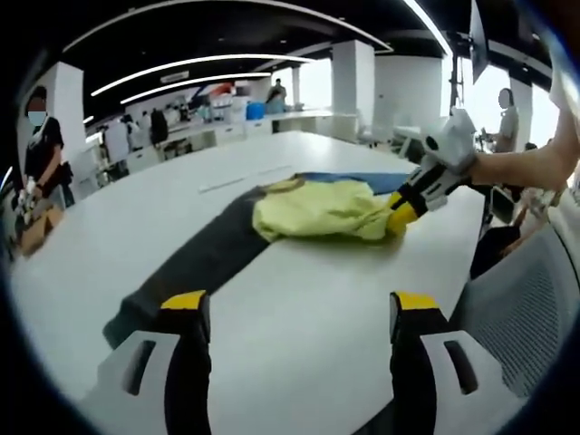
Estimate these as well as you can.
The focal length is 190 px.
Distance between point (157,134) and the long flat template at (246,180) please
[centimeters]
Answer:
196 centimeters
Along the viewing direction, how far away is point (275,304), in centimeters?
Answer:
22 centimeters
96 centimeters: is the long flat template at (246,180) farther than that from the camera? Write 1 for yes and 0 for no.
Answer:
0
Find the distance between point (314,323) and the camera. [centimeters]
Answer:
19 centimeters
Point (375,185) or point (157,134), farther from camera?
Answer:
point (157,134)
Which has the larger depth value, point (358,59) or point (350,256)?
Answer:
point (358,59)
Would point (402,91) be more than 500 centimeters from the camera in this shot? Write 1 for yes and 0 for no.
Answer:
0
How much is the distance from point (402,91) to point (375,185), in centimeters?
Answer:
450 centimeters
